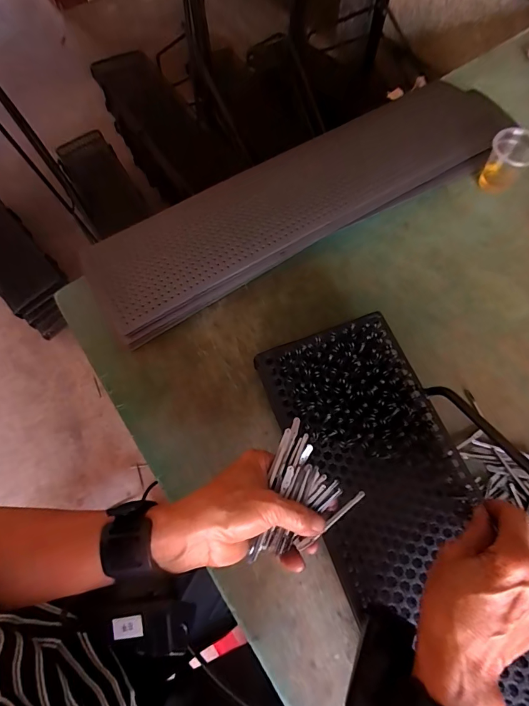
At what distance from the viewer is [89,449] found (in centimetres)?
96.6

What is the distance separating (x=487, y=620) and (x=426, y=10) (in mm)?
1312

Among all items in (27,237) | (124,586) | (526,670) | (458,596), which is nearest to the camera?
(458,596)

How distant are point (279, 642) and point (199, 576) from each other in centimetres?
11.0

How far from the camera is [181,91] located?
3.218 feet

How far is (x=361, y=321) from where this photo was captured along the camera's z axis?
0.400 metres

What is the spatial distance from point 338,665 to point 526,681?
0.593 ft

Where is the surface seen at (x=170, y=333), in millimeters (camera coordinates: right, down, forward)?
(-118, -25, 467)

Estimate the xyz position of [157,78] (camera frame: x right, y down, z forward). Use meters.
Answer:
(-0.281, -0.723, 0.983)

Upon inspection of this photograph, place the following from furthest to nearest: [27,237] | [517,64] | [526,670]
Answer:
[27,237]
[517,64]
[526,670]

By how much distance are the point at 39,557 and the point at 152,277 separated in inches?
12.02

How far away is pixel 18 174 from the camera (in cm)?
136.8

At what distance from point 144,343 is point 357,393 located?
263mm

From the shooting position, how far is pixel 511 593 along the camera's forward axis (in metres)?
0.228

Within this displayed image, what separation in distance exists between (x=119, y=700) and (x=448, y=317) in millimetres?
527

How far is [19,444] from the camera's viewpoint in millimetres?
967

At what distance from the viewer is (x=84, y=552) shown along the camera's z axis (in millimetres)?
264

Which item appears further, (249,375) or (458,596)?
(249,375)

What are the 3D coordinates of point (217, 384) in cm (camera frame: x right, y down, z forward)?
(-5.5, 3.7, 44.0)

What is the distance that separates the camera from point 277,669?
340 millimetres

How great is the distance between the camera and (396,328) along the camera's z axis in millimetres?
473

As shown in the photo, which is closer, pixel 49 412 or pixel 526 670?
pixel 526 670

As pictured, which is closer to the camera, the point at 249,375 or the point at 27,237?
the point at 249,375
